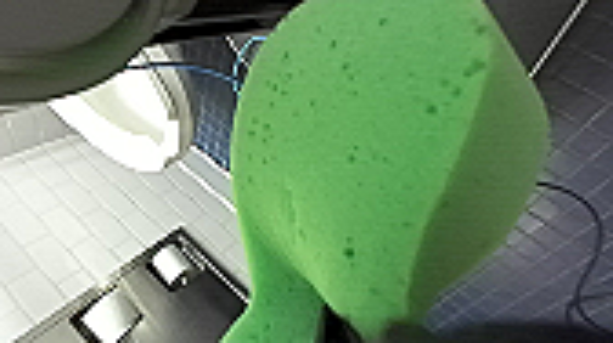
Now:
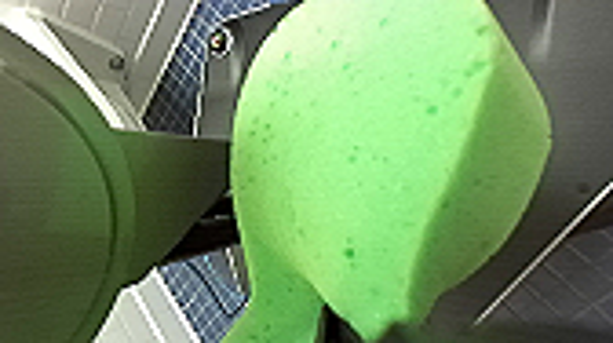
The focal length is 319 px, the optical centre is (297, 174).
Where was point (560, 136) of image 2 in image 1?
out of view
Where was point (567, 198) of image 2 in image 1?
out of view
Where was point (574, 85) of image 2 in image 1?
out of view
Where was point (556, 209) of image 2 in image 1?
out of view
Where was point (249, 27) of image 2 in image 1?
out of view
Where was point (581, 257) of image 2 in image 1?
out of view
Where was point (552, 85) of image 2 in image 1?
out of view
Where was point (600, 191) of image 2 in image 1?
out of view
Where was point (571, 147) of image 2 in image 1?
out of view
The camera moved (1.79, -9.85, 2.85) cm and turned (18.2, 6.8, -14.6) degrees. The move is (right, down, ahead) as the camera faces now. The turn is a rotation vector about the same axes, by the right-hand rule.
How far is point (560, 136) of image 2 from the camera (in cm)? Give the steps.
In image 1: out of view, so can't triangulate
Estimated depth ≈ 33.8 cm
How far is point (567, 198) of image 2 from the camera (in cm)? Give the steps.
In image 1: out of view, so can't triangulate
Estimated depth ≈ 33.3 cm
